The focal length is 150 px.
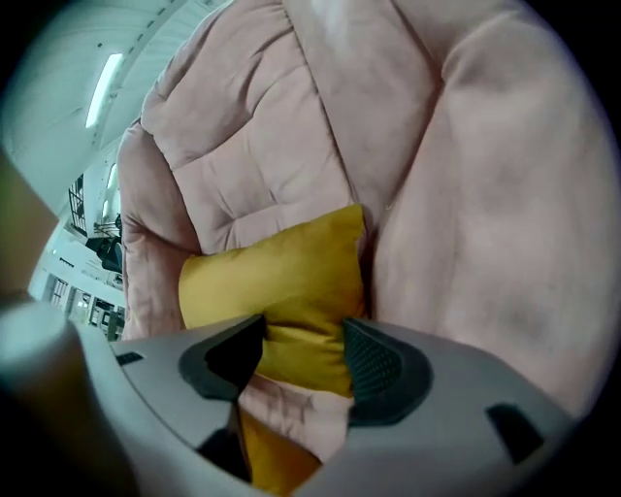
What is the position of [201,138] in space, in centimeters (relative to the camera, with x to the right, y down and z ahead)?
(-17.8, -18.8, 18.7)

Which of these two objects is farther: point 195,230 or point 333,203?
point 195,230

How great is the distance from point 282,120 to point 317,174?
81 millimetres

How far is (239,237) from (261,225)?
66 mm

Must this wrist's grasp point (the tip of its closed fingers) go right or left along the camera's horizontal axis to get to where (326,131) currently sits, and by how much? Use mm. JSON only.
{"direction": "right", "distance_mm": 30}

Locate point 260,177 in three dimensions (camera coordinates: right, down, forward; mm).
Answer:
(-63, -100, 195)

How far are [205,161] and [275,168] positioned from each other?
6.63 inches

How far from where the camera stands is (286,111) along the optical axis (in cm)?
13.6

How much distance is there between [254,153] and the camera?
0.183 m

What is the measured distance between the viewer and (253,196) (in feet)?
0.715

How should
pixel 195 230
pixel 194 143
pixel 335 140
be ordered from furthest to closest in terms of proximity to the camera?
pixel 195 230 → pixel 194 143 → pixel 335 140

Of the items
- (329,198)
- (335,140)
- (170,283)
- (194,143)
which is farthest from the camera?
(170,283)

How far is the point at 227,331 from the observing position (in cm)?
6.6

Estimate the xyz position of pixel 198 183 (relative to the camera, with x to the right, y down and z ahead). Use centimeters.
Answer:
(-21.0, -12.4, 24.1)

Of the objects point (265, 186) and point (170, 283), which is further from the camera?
point (170, 283)

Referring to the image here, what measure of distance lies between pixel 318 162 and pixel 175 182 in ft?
1.072

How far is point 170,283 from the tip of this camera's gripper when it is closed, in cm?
30.6

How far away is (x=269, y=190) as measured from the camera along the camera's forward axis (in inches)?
7.86

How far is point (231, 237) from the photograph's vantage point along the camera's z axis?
0.278m

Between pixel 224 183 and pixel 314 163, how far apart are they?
0.548ft

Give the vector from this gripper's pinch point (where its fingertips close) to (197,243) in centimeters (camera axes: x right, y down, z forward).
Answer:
(-24.4, -6.1, 19.3)

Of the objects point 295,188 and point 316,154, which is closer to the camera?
point 316,154

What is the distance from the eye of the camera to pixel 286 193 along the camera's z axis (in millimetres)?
188

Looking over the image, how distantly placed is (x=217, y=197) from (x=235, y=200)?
42mm

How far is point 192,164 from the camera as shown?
228 mm

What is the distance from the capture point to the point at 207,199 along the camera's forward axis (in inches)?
9.75
